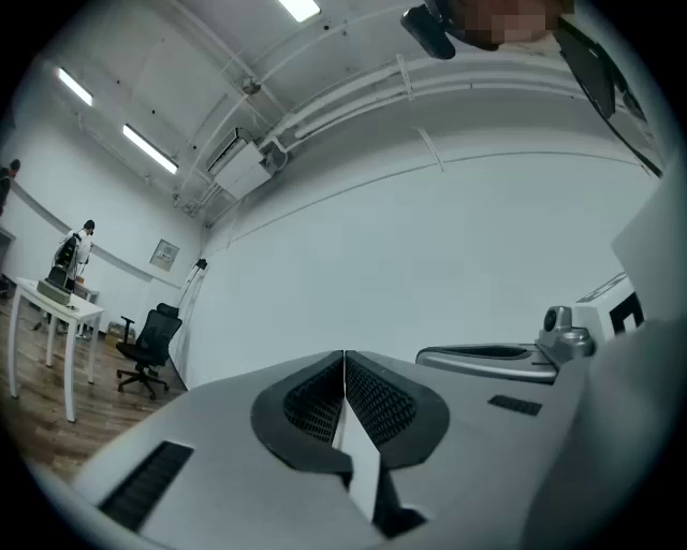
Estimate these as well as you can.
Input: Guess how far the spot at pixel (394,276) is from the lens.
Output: About 783 mm.
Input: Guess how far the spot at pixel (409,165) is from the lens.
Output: About 1045 mm.
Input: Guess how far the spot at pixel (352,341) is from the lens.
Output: About 747 mm.
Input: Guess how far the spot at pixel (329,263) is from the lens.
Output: About 1022 mm.
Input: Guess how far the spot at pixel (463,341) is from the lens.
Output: About 531 mm.
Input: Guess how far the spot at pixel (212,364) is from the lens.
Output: About 1235 mm.
